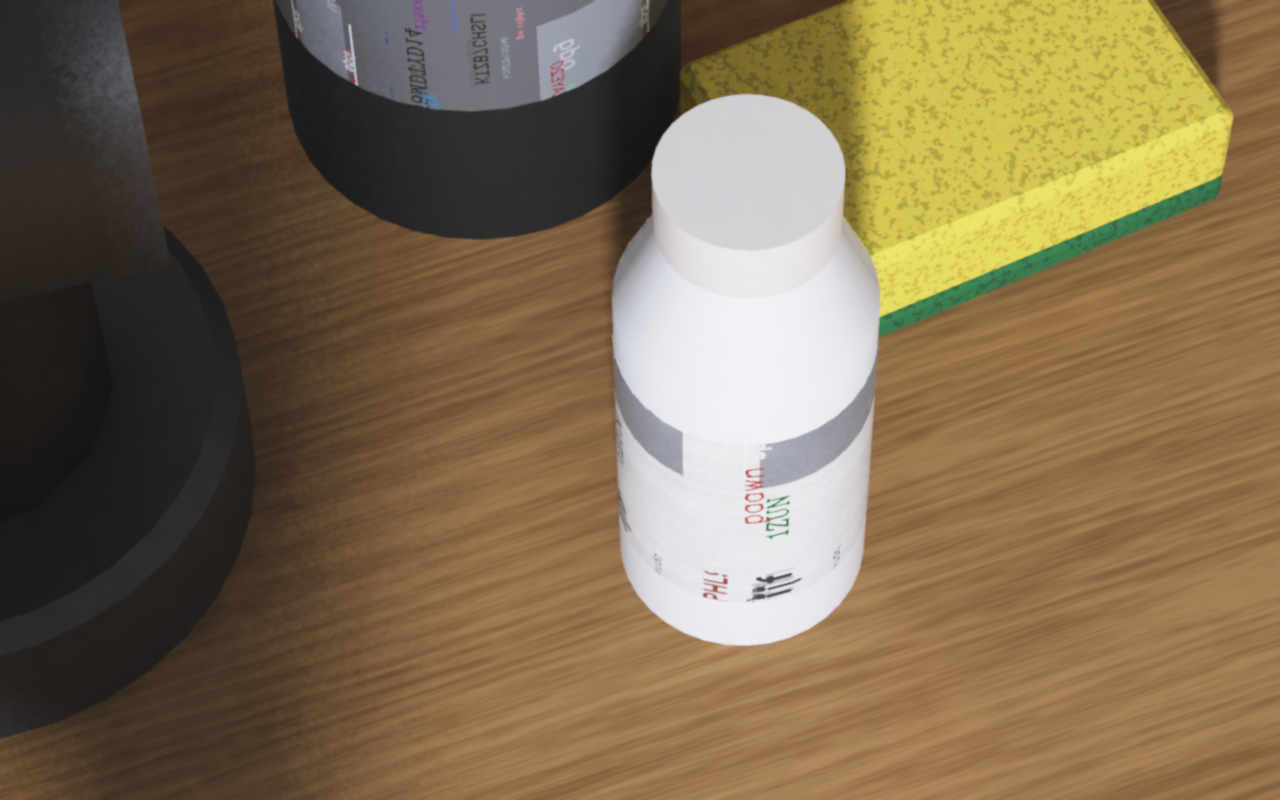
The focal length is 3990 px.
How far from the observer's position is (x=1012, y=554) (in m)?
0.708

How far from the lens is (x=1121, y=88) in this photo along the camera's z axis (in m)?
0.732

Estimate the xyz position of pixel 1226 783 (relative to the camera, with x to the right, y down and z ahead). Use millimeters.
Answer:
(100, 66, 683)

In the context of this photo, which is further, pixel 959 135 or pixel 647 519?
pixel 959 135

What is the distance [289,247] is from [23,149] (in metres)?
0.167

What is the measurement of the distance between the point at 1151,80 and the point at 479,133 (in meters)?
0.124

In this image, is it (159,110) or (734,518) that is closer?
(734,518)

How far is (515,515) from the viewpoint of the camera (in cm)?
71.4

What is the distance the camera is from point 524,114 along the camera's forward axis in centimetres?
71.6

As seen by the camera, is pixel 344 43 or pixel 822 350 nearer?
pixel 822 350

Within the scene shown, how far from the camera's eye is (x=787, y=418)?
0.639 meters

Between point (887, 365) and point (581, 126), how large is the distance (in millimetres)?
71

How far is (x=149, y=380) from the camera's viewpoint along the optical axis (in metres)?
0.688

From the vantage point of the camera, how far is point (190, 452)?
0.680m

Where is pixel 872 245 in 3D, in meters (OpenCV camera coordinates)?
(0.042, -0.028, 0.713)

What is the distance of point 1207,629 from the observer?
0.699 meters

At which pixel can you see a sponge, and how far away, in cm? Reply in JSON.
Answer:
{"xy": [989, 131], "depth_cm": 72.7}

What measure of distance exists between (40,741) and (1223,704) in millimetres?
205
